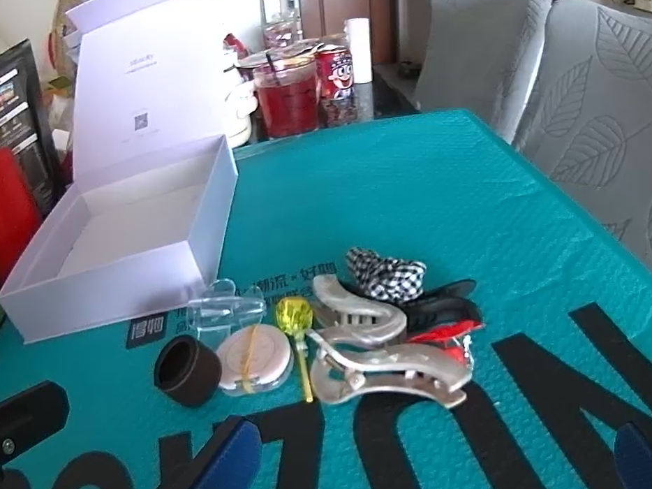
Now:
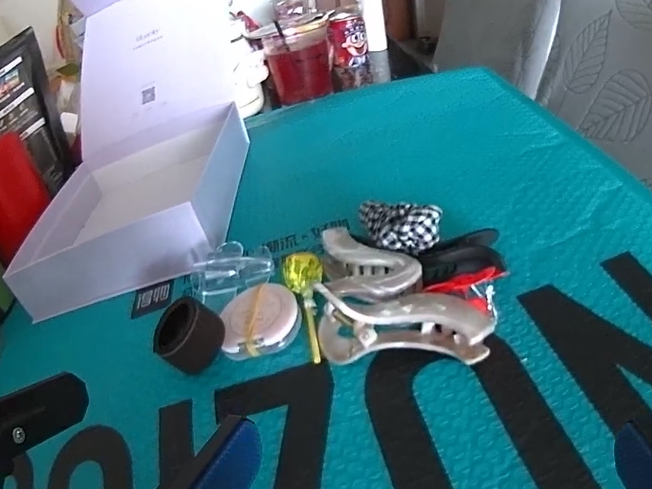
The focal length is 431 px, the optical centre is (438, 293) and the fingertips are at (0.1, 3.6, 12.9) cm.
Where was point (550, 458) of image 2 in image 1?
out of view
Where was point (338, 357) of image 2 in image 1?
[328, 397]
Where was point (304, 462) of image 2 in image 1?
out of view
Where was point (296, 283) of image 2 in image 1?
[288, 325]
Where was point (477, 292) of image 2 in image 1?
[456, 342]
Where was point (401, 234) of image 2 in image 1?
[389, 287]
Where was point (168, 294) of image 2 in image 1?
[162, 326]
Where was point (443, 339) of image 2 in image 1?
[424, 383]
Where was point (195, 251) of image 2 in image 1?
[189, 287]
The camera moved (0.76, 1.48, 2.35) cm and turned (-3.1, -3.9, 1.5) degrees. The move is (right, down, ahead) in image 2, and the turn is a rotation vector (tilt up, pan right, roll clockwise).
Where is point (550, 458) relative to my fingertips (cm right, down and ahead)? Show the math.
Same point in image 1: out of view, so can't triangulate
Estimated depth ≈ 17.6 cm
Right of the camera ≈ 5.0 cm
Down from the camera ≈ 7.3 cm
Offset = (right, down, depth) - fingertips = (5.0, 7.3, 17.6) - (0.1, 3.6, 12.9) = (4.9, 3.7, 4.7) cm
Between the fingers? no
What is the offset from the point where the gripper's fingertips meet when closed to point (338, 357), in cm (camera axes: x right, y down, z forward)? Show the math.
Same point in image 1: (328, 397)
Lens distortion: small
Corrected for the turn = (328, 397) rotated by (3.1, 3.9, -1.5) degrees = (362, 374)
Shift in x = 362 - 338 = 24 px
Pixels from centre = 362 - 438 = -76 px
Depth = (focal length · move right - pixels from centre · move ahead) / shift = (431 · 0.76 - (-76) · 2.35) / 24 = (327.56 - (-178.6)) / 24 = 506.16 / 24 = 21.1 cm
Right of the camera = (x - centre x) · depth / focal length = (338 - 438) · 21.1 / 431 = -4.9 cm
Down from the camera = (y - centre y) · depth / focal length = (357 - 293) · 21.1 / 431 = 3.1 cm
Offset = (right, down, depth) - fingertips = (-4.9, 3.1, 21.1) - (0.1, 3.6, 12.9) = (-5.0, -0.5, 8.2) cm
Between the fingers? no
